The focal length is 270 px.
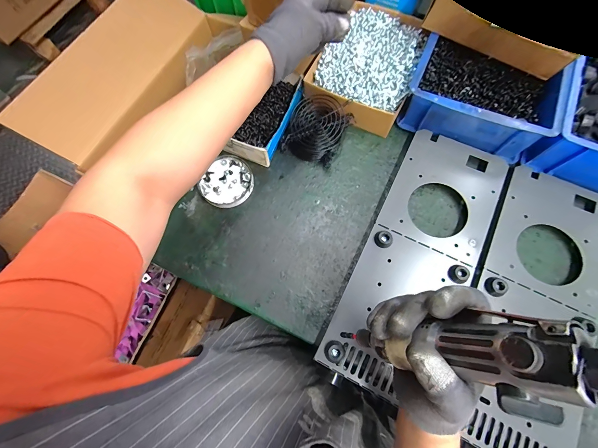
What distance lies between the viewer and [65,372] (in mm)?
157

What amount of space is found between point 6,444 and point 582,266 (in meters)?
0.58

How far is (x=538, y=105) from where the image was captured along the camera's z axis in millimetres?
408

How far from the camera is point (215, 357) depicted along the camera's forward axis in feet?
0.96

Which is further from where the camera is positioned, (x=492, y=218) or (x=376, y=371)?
(x=492, y=218)

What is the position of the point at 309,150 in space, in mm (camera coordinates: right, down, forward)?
(18, -123, 449)

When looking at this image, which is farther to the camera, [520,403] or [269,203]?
[269,203]

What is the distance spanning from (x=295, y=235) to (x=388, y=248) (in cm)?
13.7

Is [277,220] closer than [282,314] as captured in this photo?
No

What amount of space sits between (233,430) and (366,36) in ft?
1.91

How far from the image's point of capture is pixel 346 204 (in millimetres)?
426

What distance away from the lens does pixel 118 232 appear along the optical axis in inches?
8.27

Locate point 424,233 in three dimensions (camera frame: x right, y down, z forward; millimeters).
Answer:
(189, 14, 403)

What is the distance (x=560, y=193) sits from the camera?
405 millimetres

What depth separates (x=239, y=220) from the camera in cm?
42.2

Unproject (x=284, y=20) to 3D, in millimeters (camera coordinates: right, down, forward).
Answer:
(-16, -221, 292)

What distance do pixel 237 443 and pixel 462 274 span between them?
1.069 ft

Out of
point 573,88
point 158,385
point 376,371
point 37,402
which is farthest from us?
point 573,88

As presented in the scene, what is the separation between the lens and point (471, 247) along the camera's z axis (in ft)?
1.26

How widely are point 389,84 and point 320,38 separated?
16.1 cm

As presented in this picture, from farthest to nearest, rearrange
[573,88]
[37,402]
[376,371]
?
1. [573,88]
2. [376,371]
3. [37,402]

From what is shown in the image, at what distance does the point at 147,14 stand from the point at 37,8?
1386 mm

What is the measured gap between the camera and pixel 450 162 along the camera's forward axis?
0.43 metres
